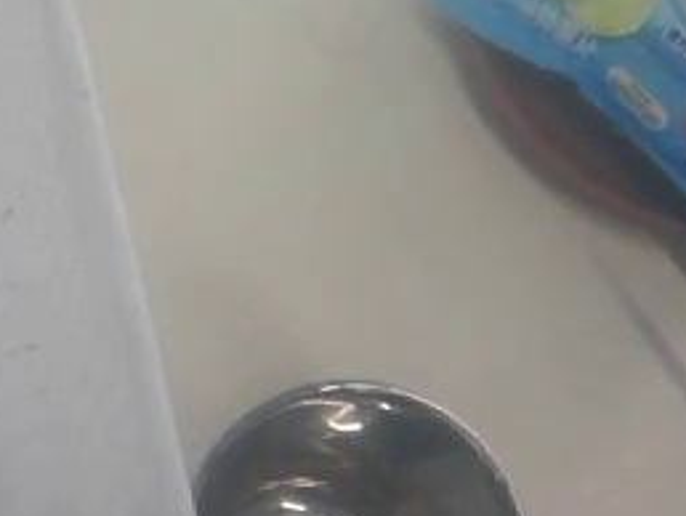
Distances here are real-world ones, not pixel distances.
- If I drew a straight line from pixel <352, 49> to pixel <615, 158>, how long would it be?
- 7.9 centimetres
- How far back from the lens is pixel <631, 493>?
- 33.5 centimetres
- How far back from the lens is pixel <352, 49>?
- 36.6 centimetres
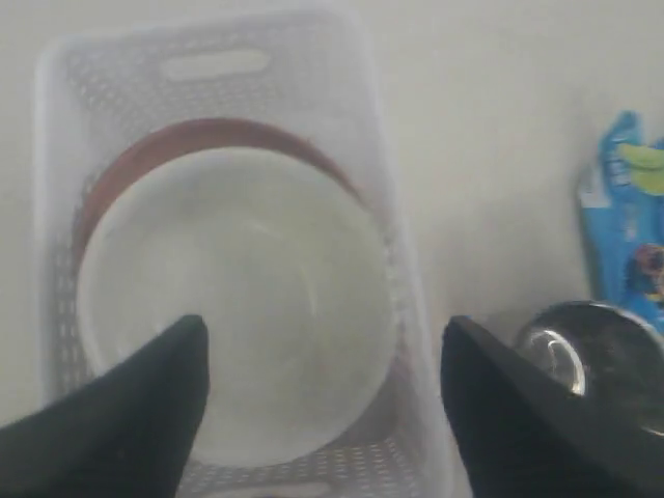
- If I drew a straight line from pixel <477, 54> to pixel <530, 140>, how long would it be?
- 6.2 centimetres
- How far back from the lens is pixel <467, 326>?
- 11.1 centimetres
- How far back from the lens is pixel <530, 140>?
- 30.1 centimetres
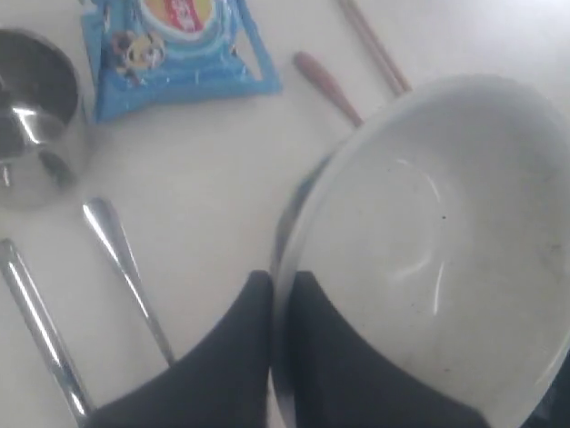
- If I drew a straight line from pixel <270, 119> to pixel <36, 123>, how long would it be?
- 14.8 centimetres
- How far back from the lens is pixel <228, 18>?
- 27.3 centimetres
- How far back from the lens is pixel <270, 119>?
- 32.3 centimetres
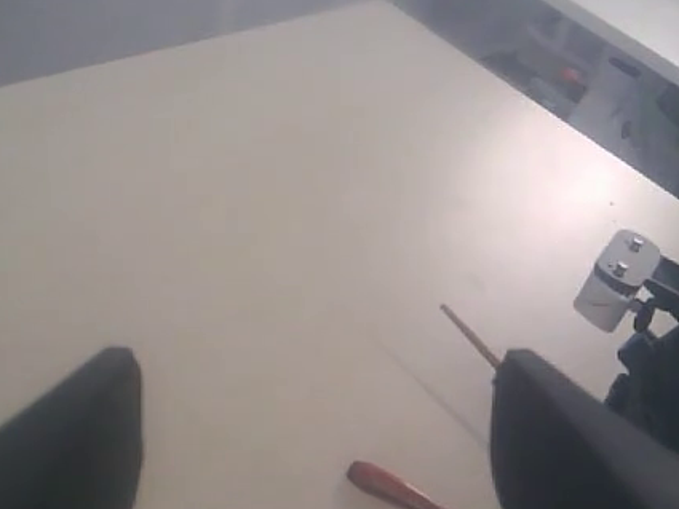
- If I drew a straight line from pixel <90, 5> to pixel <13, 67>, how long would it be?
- 12.2 centimetres
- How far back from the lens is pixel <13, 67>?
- 93.7 centimetres
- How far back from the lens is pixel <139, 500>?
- 43.1 centimetres
